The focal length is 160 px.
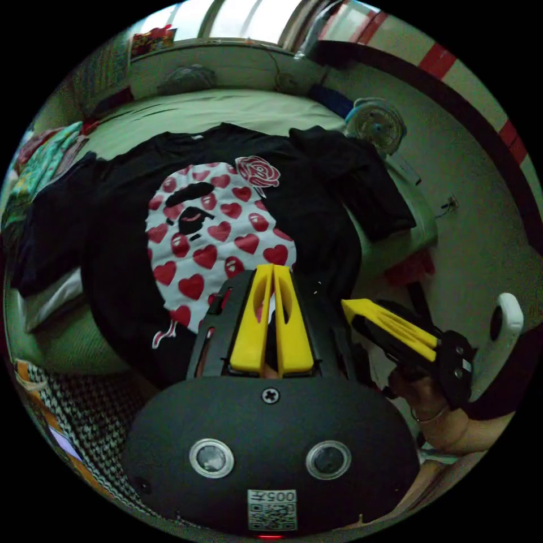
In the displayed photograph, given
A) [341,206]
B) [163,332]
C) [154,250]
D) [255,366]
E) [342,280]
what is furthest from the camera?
[341,206]

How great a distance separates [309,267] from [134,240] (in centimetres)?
29.8

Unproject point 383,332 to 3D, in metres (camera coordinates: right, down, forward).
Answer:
(0.137, 0.072, 0.165)

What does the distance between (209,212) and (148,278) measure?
145mm

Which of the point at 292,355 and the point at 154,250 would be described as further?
the point at 154,250

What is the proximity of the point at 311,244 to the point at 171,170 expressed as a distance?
12.78 inches

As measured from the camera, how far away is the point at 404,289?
96.7cm

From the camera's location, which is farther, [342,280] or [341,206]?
[341,206]

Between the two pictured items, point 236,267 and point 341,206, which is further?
point 341,206

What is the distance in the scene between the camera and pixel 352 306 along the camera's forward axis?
19.9 cm

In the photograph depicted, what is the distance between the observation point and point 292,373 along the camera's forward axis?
62 mm

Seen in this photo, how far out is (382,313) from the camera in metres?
0.183

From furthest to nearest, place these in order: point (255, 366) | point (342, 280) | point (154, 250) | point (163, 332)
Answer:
1. point (342, 280)
2. point (154, 250)
3. point (163, 332)
4. point (255, 366)

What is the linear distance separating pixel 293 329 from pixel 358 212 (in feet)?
1.101

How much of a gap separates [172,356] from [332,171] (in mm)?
451

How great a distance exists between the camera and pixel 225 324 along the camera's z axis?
7.7 cm

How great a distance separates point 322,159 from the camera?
0.310m

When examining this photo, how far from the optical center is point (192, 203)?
0.798 ft

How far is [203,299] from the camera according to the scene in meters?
0.212

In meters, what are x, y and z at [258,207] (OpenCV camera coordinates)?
(-0.028, -0.126, 0.277)

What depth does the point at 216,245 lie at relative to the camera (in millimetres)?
230

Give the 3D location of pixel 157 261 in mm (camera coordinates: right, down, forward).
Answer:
(-178, -22, 205)

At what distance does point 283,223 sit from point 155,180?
27.6 centimetres
